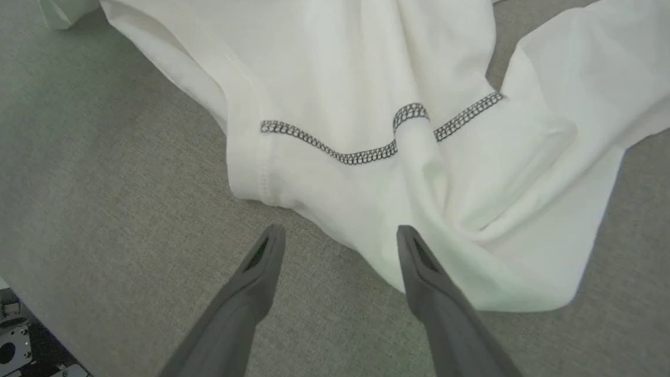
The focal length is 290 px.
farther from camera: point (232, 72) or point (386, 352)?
point (232, 72)
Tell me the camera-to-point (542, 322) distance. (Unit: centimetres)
12.3 cm
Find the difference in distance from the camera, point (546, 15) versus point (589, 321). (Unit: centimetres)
6.9 cm
